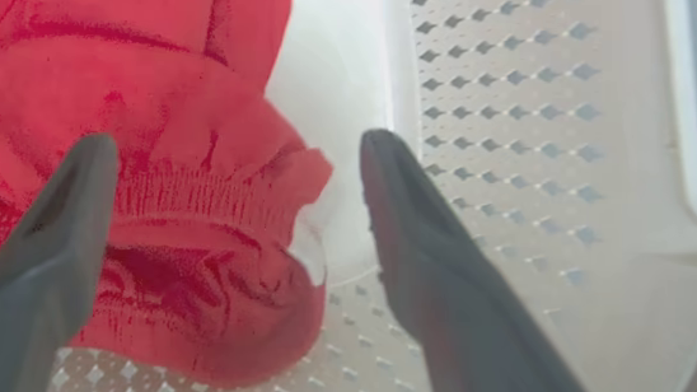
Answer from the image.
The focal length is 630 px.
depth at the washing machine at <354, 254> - Not in this picture
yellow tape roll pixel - Not in this picture
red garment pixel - <52, 18>
